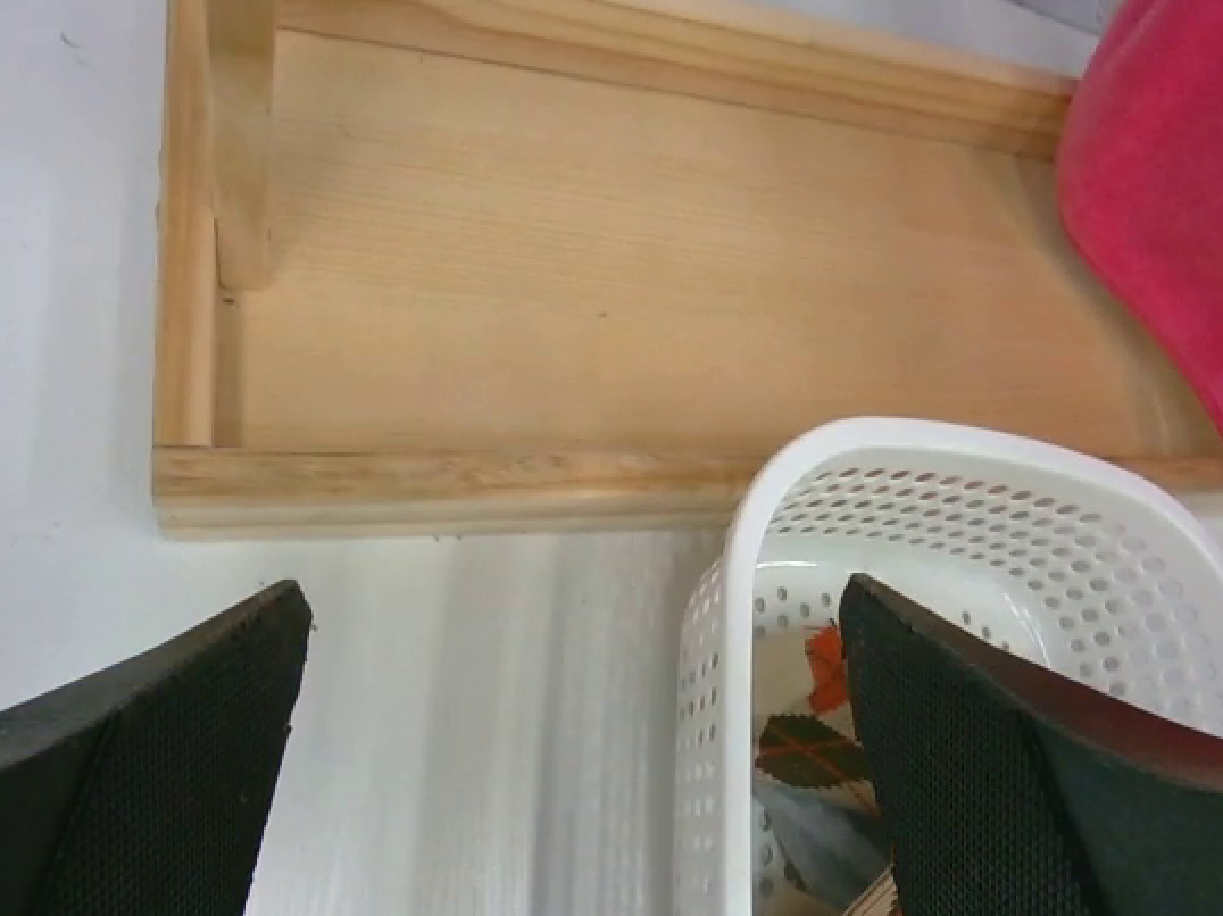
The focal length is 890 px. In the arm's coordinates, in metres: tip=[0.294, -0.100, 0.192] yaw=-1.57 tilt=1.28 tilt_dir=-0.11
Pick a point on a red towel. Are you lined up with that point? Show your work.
Red towel: pixel (1178, 135)
Going straight down, the gripper lands at: (390, 723)
Offset right in the picture ~ 0.337 m
Offset up in the picture ~ 0.274 m
Picture right, in the arm's axes = (cos(yaw), sin(yaw)) = (cos(-1.57), sin(-1.57)) = (0.001, -1.000)
Picture up, in the arm's axes = (-sin(yaw), cos(yaw)) = (1.000, 0.001)
Move = offset right * picture right + offset up * picture up = 0.337 * (0.001, -1.000) + 0.274 * (1.000, 0.001) = (0.274, -0.337) m
New position = tip + move = (0.294, -0.100) + (0.274, -0.337) = (0.568, -0.437) m
Length of the move = sqrt(0.274**2 + (-0.337)**2) = 0.434 m
Lined up (within 0.02 m)? 0.434 >= 0.02, so no
